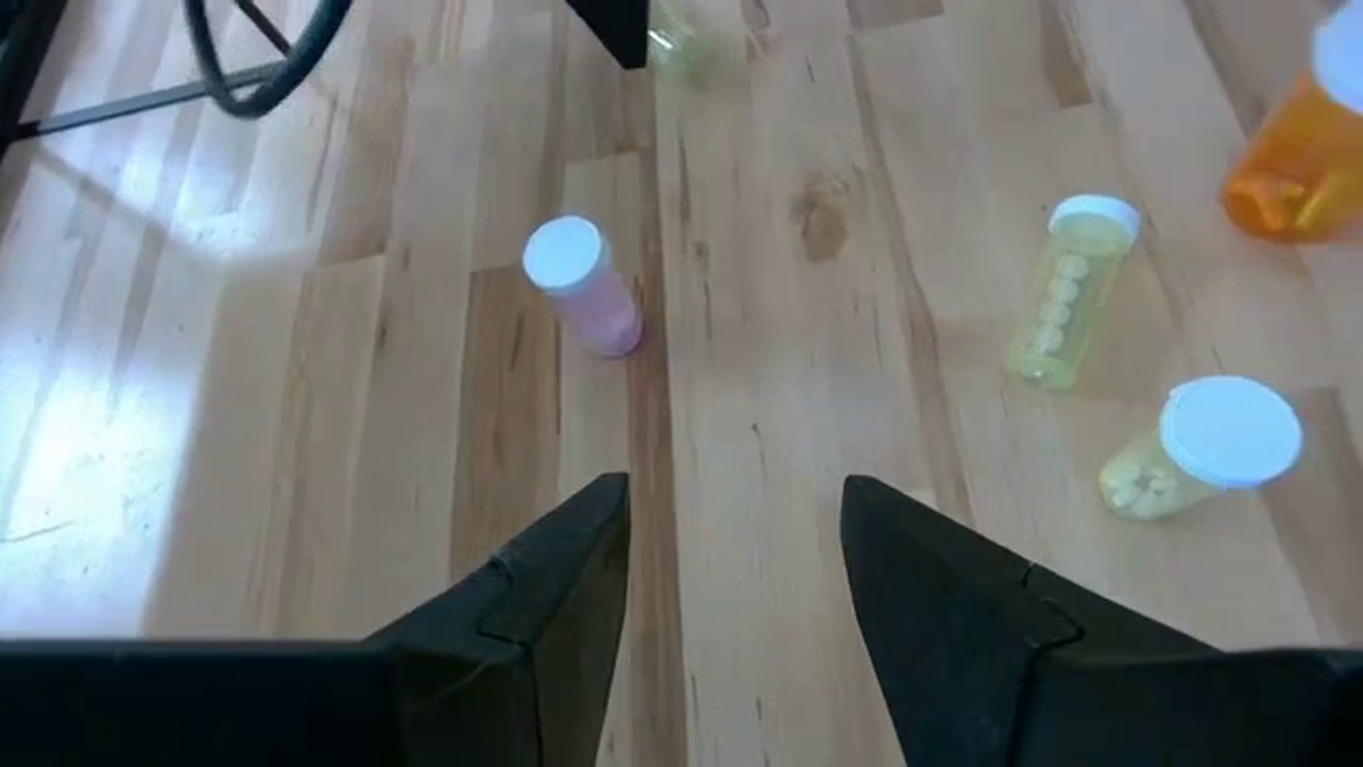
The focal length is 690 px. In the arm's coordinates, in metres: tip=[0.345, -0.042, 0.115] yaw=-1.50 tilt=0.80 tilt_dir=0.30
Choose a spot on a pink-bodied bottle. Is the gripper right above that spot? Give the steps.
Pink-bodied bottle: pixel (565, 258)
Spot straight below the gripper: (808, 605)
Gap right in the image ≈ -0.064 m
Gap up in the image ≈ 0.100 m
Image right, in the arm's axes = (cos(yaw), sin(yaw)) = (cos(-1.50), sin(-1.50)) = (0.071, -0.997)
Image up, in the arm's axes = (-sin(yaw), cos(yaw)) = (0.997, 0.071)
Move = gap right · image right + gap up · image up = -0.064 · (0.071, -0.997) + 0.100 · (0.997, 0.071) = (0.095, 0.071) m
Goal = tip + move = (0.345, -0.042) + (0.095, 0.071) = (0.440, 0.029) m
Distance to move = √(0.095² + 0.071²) = 0.119 m
Lined up (within 0.02 m)? 0.119 ≥ 0.02, so no
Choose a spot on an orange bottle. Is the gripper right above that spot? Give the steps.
Orange bottle: pixel (1293, 184)
Spot straight below the gripper: (808, 605)
Gap right in the image ≈ 0.163 m
Gap up in the image ≈ 0.122 m
Image right, in the arm's axes = (cos(yaw), sin(yaw)) = (cos(-1.50), sin(-1.50)) = (0.071, -0.997)
Image up, in the arm's axes = (-sin(yaw), cos(yaw)) = (0.997, 0.071)
Move = gap right · image right + gap up · image up = 0.163 · (0.071, -0.997) + 0.122 · (0.997, 0.071) = (0.133, -0.154) m
Goal = tip + move = (0.345, -0.042) + (0.133, -0.154) = (0.478, -0.196) m
Distance to move = √(0.133² + (-0.154)²) = 0.203 m
Lined up (within 0.02 m)? 0.203 ≥ 0.02, so no
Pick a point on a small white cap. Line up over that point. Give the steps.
Small white cap: pixel (1227, 418)
Spot straight below the gripper: (808, 605)
Gap right in the image ≈ 0.104 m
Gap up in the image ≈ 0.032 m
Image right, in the arm's axes = (cos(yaw), sin(yaw)) = (cos(-1.50), sin(-1.50)) = (0.071, -0.997)
Image up, in the arm's axes = (-sin(yaw), cos(yaw)) = (0.997, 0.071)
Move = gap right · image right + gap up · image up = 0.104 · (0.071, -0.997) + 0.032 · (0.997, 0.071) = (0.039, -0.101) m
Goal = tip + move = (0.345, -0.042) + (0.039, -0.101) = (0.384, -0.143) m
Distance to move = √(0.039² + (-0.101)²) = 0.108 m
Lined up before the move (within 0.02 m)? 0.108 ≥ 0.02, so no
